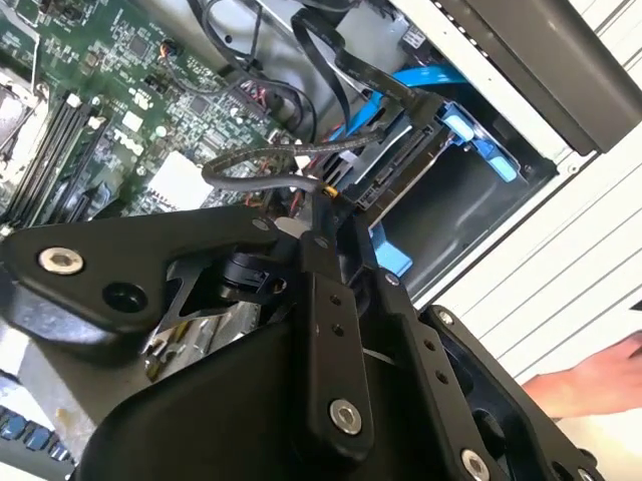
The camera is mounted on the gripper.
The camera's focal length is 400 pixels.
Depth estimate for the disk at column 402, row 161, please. 20.7 cm
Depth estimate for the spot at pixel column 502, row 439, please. 8.9 cm
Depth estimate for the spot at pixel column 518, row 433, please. 8.7 cm
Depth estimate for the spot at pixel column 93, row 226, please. 7.9 cm
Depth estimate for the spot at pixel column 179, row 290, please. 9.6 cm
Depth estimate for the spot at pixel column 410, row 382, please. 8.4 cm
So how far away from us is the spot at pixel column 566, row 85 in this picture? 17.2 cm
